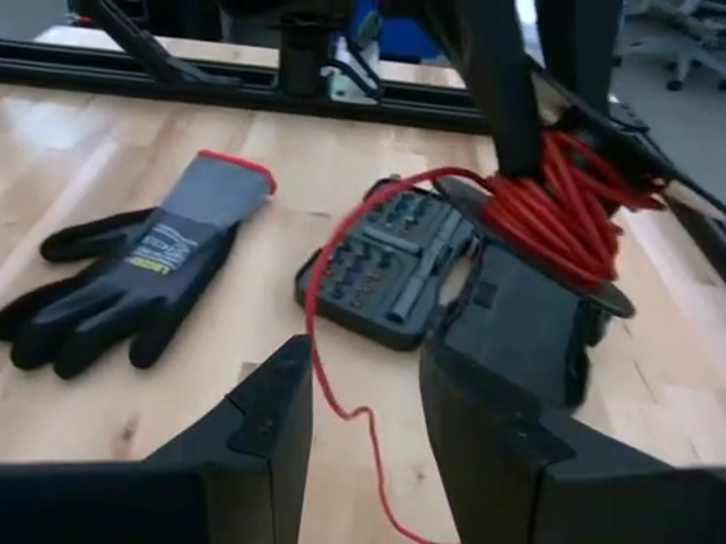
Given the spot at (719, 73) and the spot at (46, 102), the farther one from the lens is the spot at (719, 73).
Depth-wise, of the spot at (554, 40) and the spot at (427, 108), the nearer is the spot at (554, 40).
In camera coordinates, the spot at (262, 378) has a depth of 0.08 meters.
Going straight from the spot at (348, 179) to the spot at (262, 378) covers 0.38 meters.
